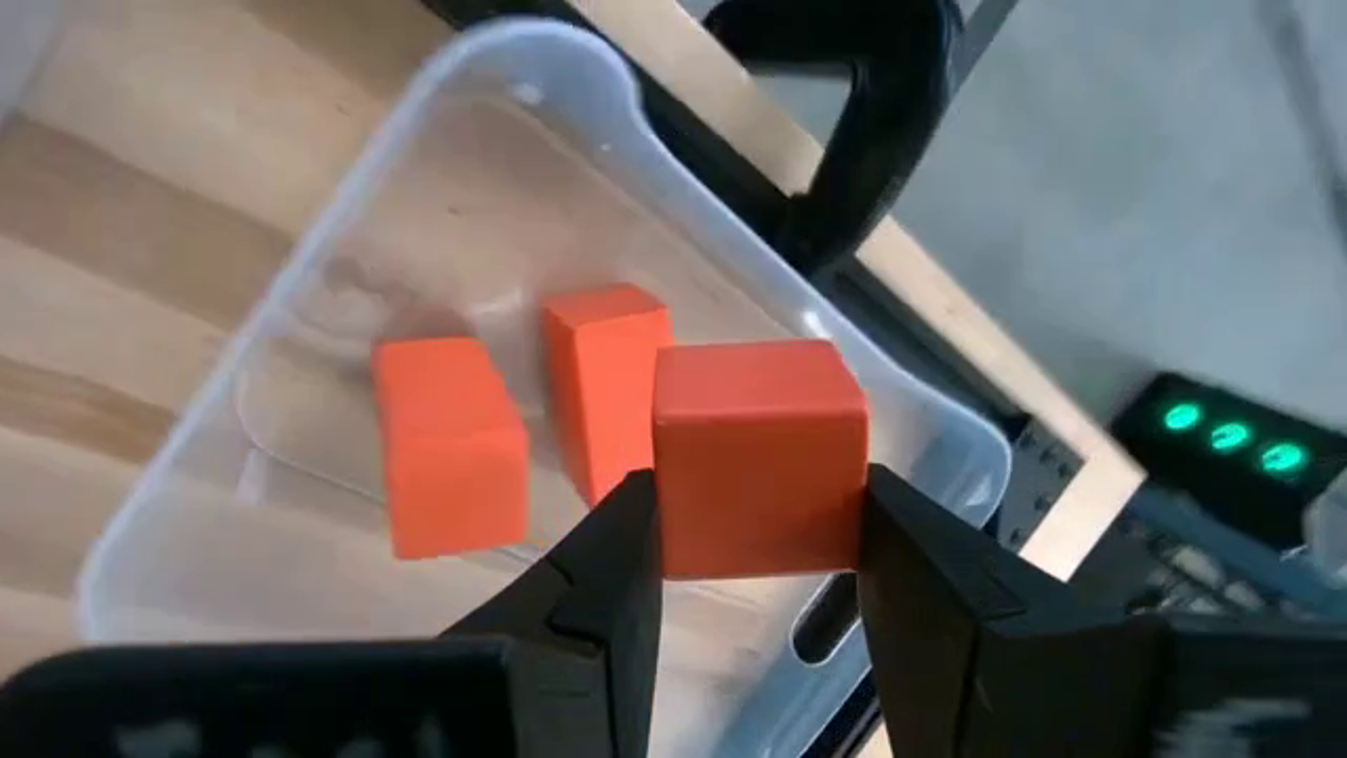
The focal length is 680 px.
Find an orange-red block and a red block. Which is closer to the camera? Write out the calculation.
Orange-red block: at (760, 403), depth ≈ 9.4 cm
Red block: at (605, 325), depth ≈ 18.3 cm
Comparison: 9.4 < 18.3
Closer to the camera: orange-red block
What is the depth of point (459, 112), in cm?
18.0
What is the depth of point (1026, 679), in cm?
5.2
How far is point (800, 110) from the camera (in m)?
0.226
